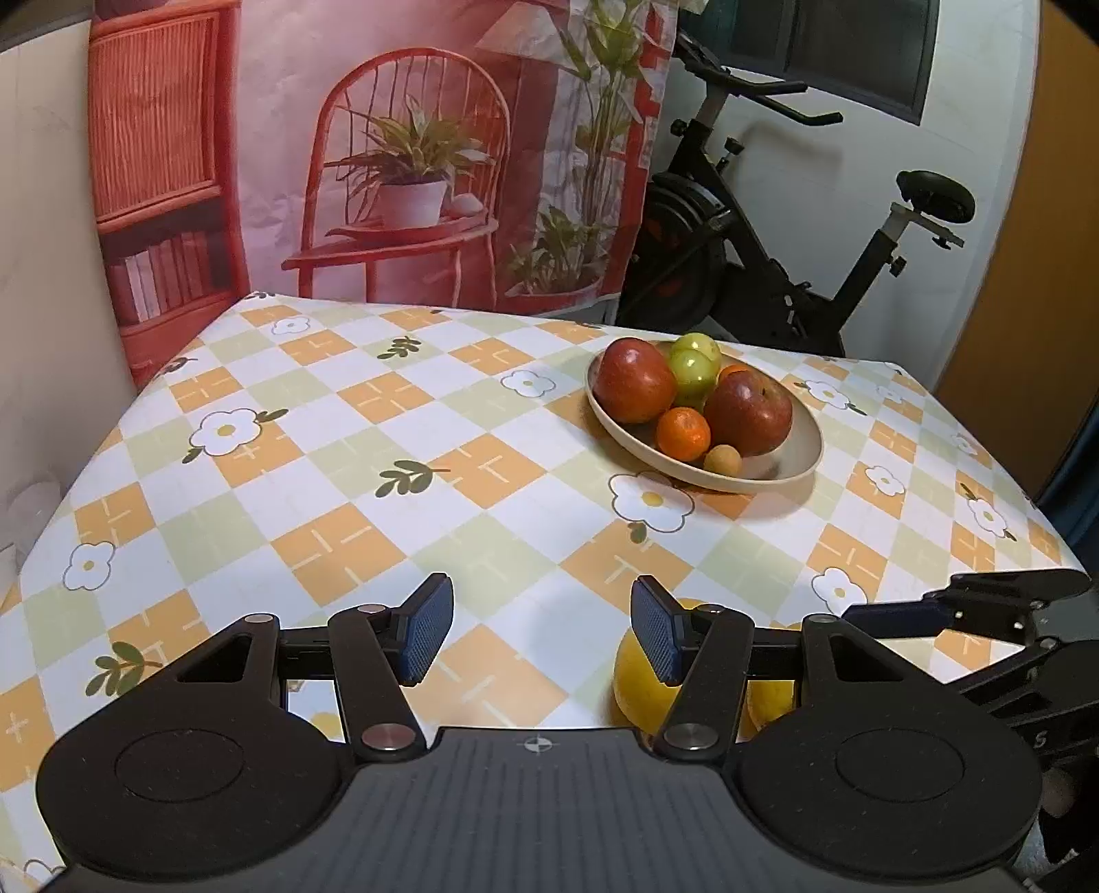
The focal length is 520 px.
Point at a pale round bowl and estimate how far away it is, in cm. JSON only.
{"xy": [795, 472], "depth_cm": 34.2}
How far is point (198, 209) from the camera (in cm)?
52.8
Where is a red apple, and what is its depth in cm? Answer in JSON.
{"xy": [749, 411], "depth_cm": 32.5}
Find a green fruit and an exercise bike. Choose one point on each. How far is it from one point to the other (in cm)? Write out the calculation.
Green fruit: pixel (700, 342), depth ≈ 41.4 cm
Exercise bike: pixel (681, 277), depth ≈ 135.5 cm
Offset in the image plane ≈ 50.4 cm
Depth offset = 135.5 - 41.4 = 94.1 cm
Total distance = sqrt(offset in the image plane^2 + depth offset^2) = sqrt(50.4^2 + 94.1^2) = 106.7 cm
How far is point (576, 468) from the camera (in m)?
0.338
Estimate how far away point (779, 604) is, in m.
0.265
